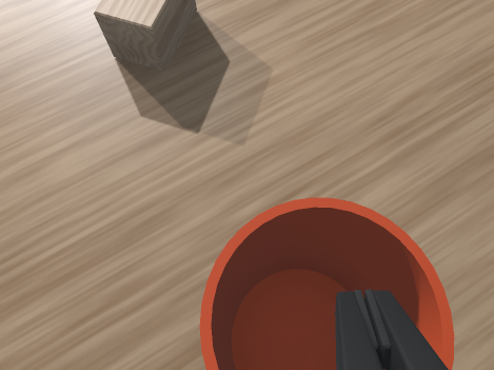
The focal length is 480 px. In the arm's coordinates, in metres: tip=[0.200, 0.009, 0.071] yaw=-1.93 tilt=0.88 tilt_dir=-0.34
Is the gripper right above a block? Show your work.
Block: pixel (147, 10)
Where the gripper would land if lowered vertically: (318, 330)
Offset right in the image ≈ -0.081 m
Offset up in the image ≈ 0.152 m
Image right, in the arm's axes = (cos(yaw), sin(yaw)) = (cos(-1.93), sin(-1.93)) = (-0.352, -0.936)
Image up, in the arm's axes = (-sin(yaw), cos(yaw)) = (0.936, -0.352)
Move = offset right × image right + offset up × image up = -0.081 × (-0.352, -0.936) + 0.152 × (0.936, -0.352) = (0.171, 0.022) m
New position = tip + move = (0.200, 0.009) + (0.171, 0.022) = (0.371, 0.031) m
Distance to move = √(0.171² + 0.022²) = 0.172 m
Lined up (within 0.02 m)? 0.172 ≥ 0.02, so no
